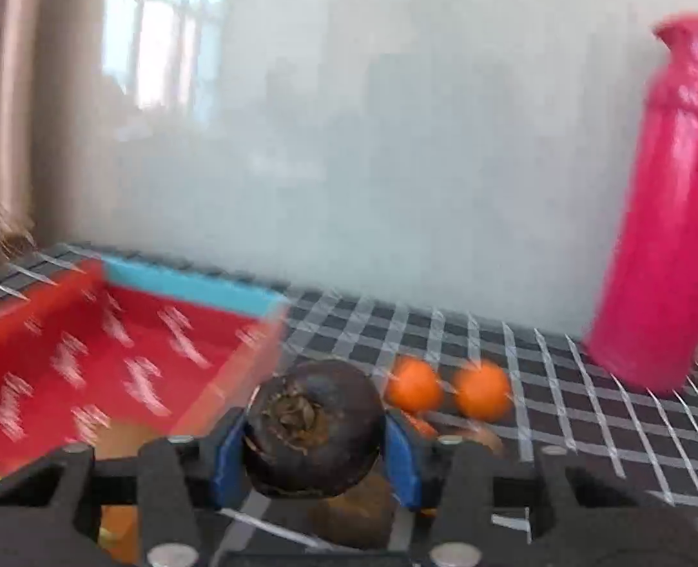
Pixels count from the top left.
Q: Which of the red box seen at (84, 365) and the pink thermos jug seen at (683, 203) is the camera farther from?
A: pink thermos jug
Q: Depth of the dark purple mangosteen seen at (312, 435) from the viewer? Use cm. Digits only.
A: 11.4
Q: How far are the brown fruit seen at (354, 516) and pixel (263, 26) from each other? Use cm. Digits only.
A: 52.0
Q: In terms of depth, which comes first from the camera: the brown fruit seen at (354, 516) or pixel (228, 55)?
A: brown fruit seen at (354, 516)
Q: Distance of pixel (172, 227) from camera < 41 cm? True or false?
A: False.
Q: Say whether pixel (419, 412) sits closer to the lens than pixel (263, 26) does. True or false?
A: True.
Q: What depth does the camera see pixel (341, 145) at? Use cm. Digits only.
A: 53.2
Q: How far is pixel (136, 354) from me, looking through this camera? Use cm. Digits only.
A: 34.7
